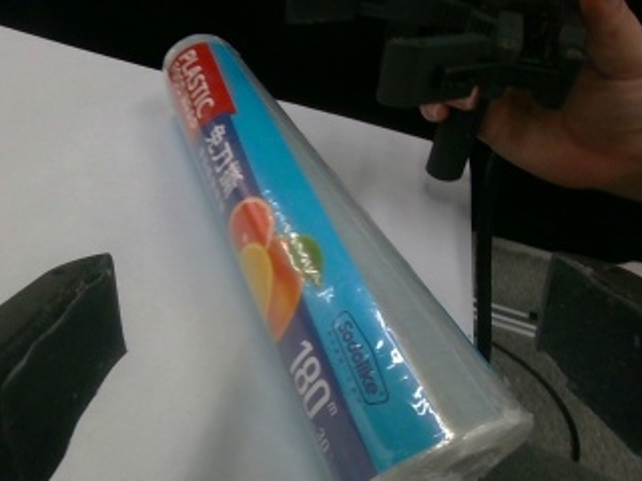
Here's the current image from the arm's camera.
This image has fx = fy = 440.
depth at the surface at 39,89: 31.9 cm
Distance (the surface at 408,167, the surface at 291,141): 16.0 cm
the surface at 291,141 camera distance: 20.4 cm
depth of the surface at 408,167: 34.2 cm
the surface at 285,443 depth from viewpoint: 15.7 cm
